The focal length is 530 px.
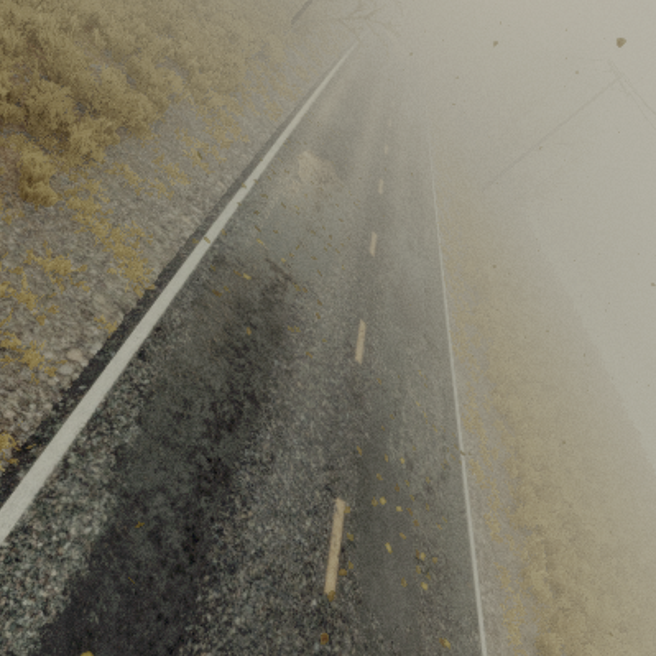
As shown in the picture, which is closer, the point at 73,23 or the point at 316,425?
the point at 316,425

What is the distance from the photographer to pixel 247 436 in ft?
24.3

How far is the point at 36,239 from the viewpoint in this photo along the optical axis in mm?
7386

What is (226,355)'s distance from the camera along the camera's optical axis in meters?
8.17

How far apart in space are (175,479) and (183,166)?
270 inches

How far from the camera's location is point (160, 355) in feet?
24.1

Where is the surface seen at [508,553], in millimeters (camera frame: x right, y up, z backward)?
(4103, -5095, -11133)

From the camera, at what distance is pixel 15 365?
20.1 feet

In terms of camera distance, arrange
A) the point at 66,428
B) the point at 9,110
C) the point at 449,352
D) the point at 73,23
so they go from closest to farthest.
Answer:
the point at 66,428, the point at 9,110, the point at 73,23, the point at 449,352

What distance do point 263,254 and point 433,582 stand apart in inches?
269

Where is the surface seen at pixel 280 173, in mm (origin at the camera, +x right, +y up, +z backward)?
(-1080, 3844, -13797)

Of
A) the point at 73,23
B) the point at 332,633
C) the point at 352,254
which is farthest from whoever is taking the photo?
the point at 352,254

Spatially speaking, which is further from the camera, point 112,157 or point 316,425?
point 112,157

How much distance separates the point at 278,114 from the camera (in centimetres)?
1659

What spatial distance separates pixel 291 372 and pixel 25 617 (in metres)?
5.06

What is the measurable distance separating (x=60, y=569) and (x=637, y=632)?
14.1 meters

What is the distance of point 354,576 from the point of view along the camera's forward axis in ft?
23.5

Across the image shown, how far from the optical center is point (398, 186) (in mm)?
21622

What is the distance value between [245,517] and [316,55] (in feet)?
78.9

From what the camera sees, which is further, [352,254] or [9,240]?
[352,254]
